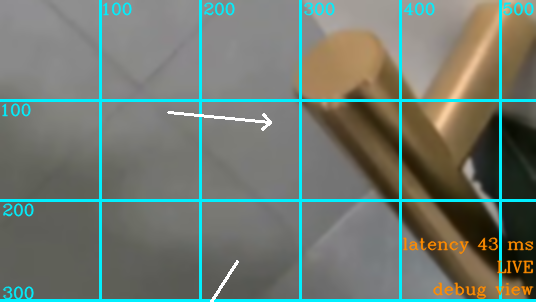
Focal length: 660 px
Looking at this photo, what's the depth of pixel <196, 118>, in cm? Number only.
69.0

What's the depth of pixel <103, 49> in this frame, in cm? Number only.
60.0

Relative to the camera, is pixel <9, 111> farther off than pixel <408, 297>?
no

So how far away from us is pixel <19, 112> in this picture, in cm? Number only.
60.5

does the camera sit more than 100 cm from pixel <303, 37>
no

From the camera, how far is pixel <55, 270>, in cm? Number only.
73.2

